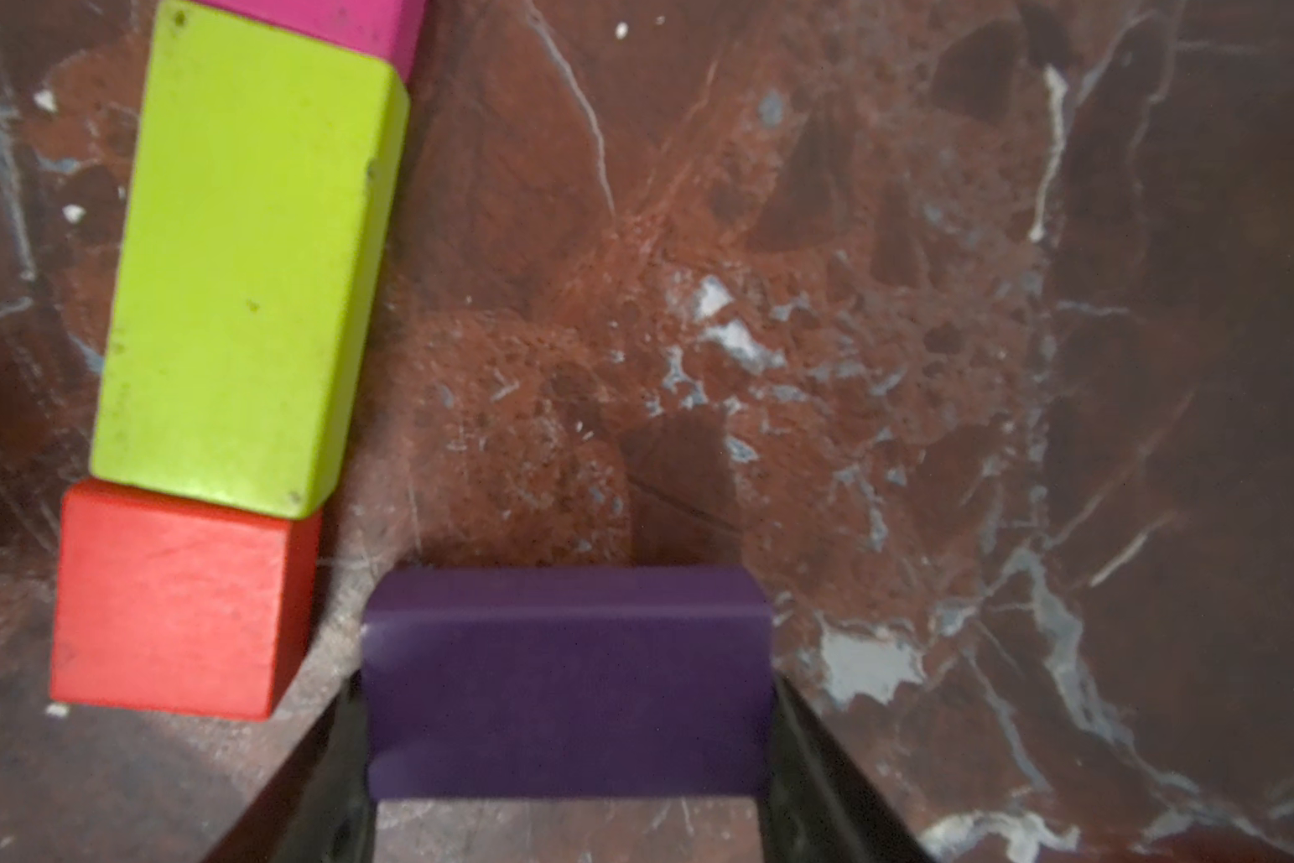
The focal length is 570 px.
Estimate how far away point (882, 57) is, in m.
0.093
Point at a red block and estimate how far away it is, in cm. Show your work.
Position in the image: (182, 579)
Edges: (172, 711), (193, 502)
Span in pixels = sqrt((193 - 172)^2 + (711 - 502)^2) = 210 px
Real span: about 2.9 cm
Distance = focal length * real span / span in pixels = 570 * 2.9 / 210 = 7.9 cm
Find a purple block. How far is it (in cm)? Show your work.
Position in the image: (557, 680)
Edges: (363, 685), (771, 680)
Span in pixels = sqrt((771 - 363)^2 + (685 - 680)^2) = 408 px
Real span: about 6.0 cm
Distance = focal length * real span / span in pixels = 570 * 6.0 / 408 = 8.4 cm
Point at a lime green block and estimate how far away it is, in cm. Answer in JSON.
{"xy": [272, 122], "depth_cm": 7.3}
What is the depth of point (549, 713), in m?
0.084
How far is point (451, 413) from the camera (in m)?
0.094
